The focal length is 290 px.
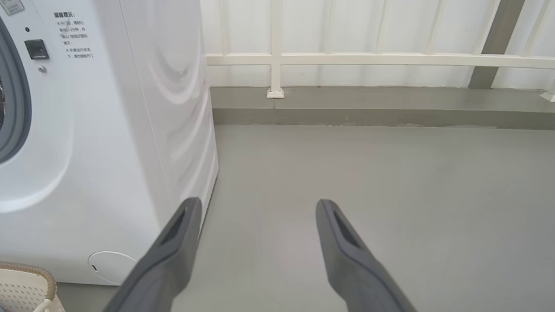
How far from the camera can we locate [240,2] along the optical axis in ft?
3.33

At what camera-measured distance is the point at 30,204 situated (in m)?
0.40

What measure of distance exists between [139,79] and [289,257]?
0.45m

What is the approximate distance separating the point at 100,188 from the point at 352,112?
3.005ft

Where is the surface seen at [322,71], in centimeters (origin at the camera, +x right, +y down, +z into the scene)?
(18.2, -34.7, 122.9)

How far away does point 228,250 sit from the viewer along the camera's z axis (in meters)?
0.62

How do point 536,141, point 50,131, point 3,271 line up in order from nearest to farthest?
point 50,131, point 3,271, point 536,141

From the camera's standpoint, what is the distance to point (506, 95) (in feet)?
3.86

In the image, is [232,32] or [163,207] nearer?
[163,207]

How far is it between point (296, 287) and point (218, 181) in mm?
393

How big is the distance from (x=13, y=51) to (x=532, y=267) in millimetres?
911

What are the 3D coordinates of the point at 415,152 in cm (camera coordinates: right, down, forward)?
(43.8, -1.1, 97.4)

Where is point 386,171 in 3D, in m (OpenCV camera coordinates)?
(0.318, 0.046, 0.885)

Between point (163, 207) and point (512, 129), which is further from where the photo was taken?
point (512, 129)

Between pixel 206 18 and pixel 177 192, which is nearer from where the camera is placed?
pixel 177 192

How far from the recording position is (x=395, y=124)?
44.19 inches

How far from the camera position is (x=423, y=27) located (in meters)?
1.08

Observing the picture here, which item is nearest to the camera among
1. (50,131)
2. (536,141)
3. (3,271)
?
(50,131)

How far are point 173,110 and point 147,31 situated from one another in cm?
13.8

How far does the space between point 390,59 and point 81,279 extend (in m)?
1.13

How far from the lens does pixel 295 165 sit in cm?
91.0

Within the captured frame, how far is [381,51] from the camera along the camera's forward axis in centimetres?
111.0

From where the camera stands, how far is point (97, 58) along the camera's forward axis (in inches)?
11.14
